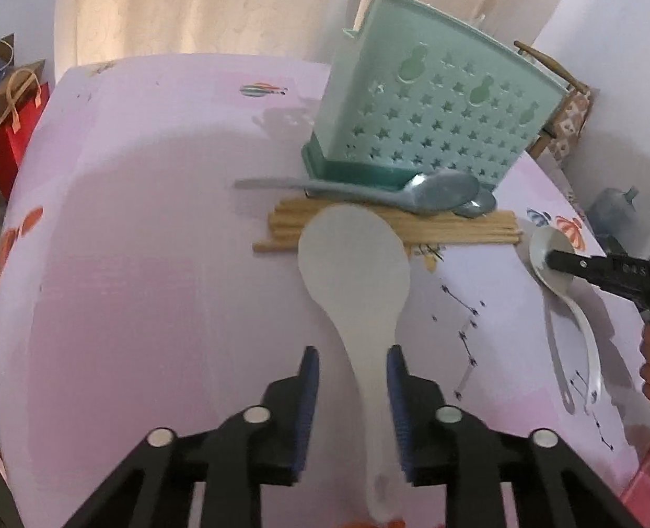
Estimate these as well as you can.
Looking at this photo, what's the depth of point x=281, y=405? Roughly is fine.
9 centimeters
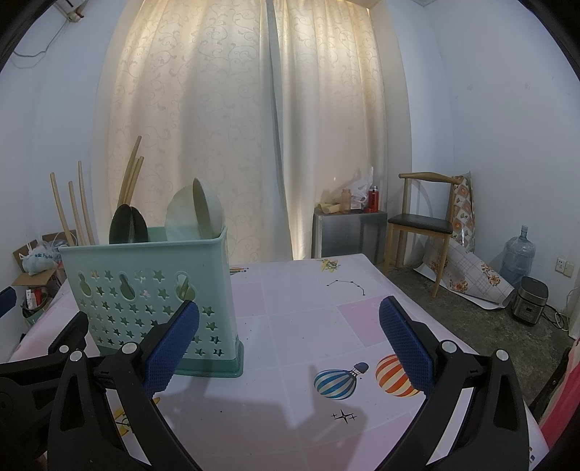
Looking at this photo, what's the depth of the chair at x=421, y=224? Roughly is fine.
116 centimeters
